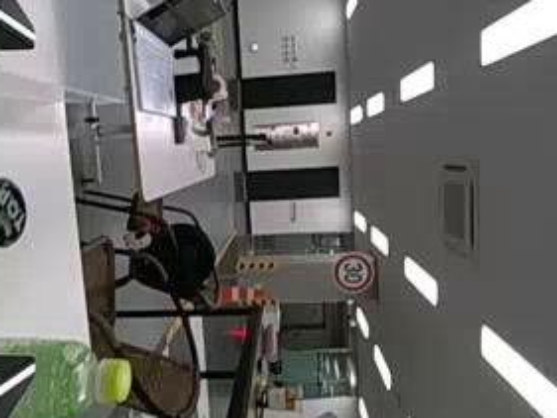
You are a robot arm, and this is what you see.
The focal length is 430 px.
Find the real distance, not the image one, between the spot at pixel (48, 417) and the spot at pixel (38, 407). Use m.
0.011 m
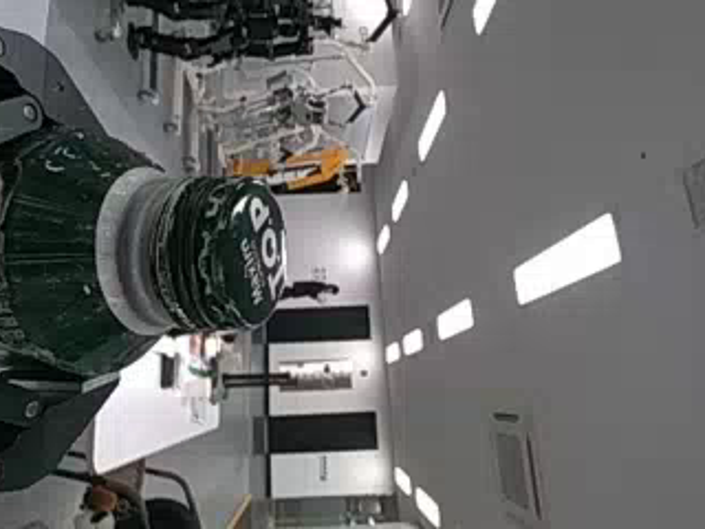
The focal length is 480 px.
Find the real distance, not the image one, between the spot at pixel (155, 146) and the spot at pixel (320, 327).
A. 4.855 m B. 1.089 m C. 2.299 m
A
